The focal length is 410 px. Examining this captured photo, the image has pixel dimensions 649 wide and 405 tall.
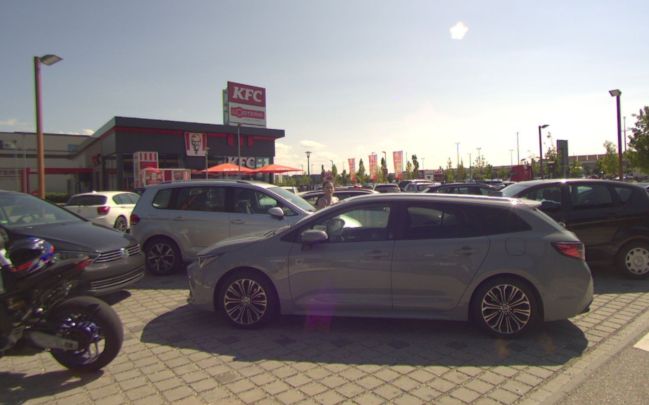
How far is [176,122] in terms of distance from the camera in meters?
34.1

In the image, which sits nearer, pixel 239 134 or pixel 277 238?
pixel 277 238

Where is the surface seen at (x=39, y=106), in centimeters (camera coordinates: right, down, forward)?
(-970, -317, 1451)

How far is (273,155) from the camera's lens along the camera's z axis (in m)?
41.4

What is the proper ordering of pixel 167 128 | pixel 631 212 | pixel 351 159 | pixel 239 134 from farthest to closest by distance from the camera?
pixel 351 159, pixel 239 134, pixel 167 128, pixel 631 212

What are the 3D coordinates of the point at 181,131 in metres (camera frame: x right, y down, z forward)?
(-12.14, -5.87, 35.73)

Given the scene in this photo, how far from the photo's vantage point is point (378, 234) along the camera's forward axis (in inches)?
169

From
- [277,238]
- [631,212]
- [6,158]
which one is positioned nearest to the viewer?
[277,238]

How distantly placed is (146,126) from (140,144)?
1.98m

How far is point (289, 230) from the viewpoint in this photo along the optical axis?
15.0 ft

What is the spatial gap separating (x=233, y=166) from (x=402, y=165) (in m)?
34.0

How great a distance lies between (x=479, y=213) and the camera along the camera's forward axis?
4.39m

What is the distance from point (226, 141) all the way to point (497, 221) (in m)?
36.1

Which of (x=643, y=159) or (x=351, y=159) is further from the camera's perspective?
(x=351, y=159)

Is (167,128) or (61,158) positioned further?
(61,158)

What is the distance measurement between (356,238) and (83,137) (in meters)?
69.8

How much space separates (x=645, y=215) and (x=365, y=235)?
178 inches

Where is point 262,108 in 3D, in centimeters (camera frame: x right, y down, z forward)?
(-1161, -1696, 7782)

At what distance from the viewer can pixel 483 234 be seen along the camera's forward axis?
13.9ft

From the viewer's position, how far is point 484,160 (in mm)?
47074

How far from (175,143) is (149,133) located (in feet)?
7.24

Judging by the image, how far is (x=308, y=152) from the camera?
36111 millimetres

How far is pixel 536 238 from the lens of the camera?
4.11 m
